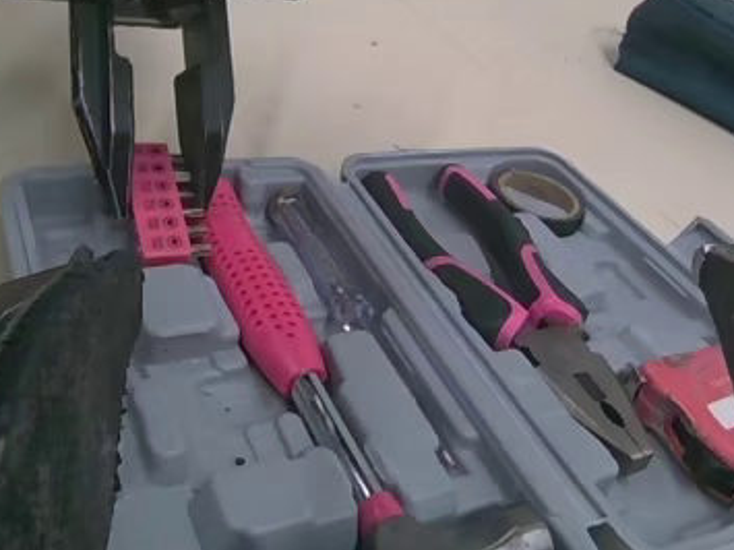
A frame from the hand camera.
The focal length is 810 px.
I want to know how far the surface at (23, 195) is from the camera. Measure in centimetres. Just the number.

26.5

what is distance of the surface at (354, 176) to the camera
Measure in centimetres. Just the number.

32.5

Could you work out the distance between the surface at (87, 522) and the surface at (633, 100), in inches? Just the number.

19.9

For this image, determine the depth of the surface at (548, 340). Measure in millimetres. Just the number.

274

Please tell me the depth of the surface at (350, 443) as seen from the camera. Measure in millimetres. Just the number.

222

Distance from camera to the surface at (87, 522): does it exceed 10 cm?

Nope

